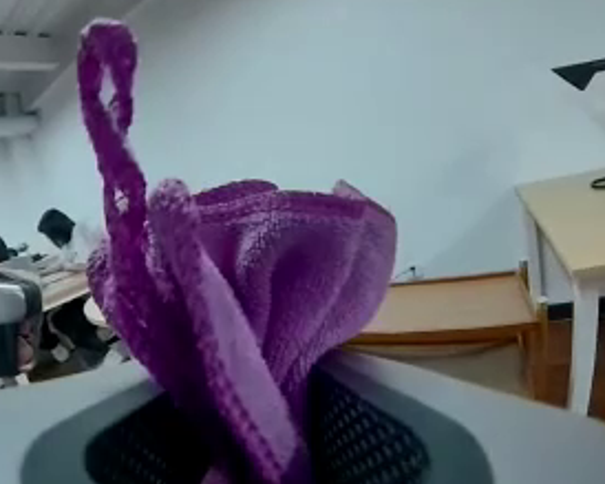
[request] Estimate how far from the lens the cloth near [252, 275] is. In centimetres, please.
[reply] 8.8cm
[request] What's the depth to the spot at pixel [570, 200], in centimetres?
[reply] 103.1cm
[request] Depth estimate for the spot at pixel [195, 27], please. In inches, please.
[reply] 75.1in
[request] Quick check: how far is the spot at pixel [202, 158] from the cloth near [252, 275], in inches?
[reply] 92.4in
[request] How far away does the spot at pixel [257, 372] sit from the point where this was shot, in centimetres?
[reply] 8.0cm
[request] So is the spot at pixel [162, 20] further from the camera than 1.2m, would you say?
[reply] yes
